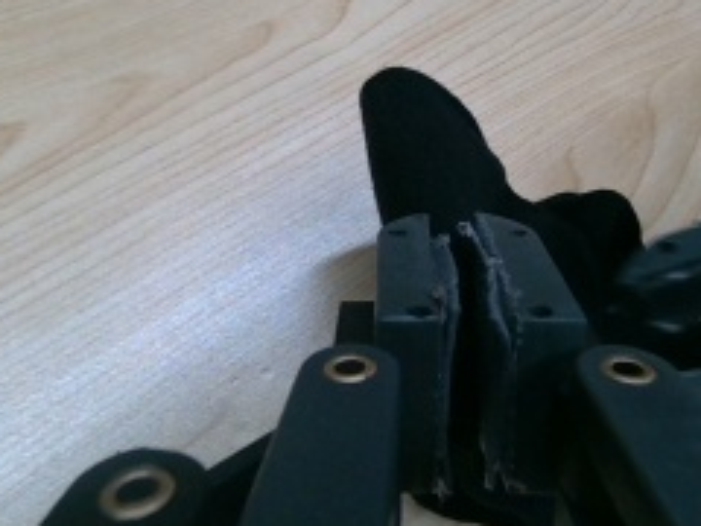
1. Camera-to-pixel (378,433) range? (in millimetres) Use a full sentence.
Pixel (378,433) lies at roughly 62 millimeters from the camera.
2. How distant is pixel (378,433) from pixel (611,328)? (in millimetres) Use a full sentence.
The vector from pixel (611,328) to pixel (378,433) has a length of 69 millimeters.
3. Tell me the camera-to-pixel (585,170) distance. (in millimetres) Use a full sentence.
From where the picture was taken, pixel (585,170) is about 199 millimeters away.
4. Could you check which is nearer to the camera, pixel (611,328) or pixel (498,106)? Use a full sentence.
Looking at pixel (611,328) and pixel (498,106), what sits nearer the lens is pixel (611,328).
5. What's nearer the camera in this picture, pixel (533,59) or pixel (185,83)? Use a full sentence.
Of the two, pixel (533,59) and pixel (185,83), the one nearest the camera is pixel (185,83).
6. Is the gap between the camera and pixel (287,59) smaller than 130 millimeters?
No.
